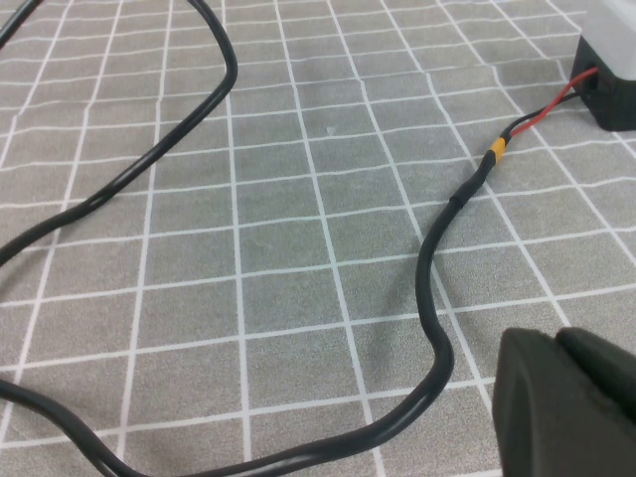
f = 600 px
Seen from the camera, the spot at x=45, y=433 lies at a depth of 25.7 cm.
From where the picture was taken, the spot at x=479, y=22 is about 54.0 cm away.
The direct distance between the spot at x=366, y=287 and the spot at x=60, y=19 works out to 46.7 cm.
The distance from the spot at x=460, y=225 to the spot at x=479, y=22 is 28.3 cm.
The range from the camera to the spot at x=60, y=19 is 59.6 cm.
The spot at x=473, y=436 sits 24.2 cm from the camera.
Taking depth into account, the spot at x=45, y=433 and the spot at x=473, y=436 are 17.8 cm apart.
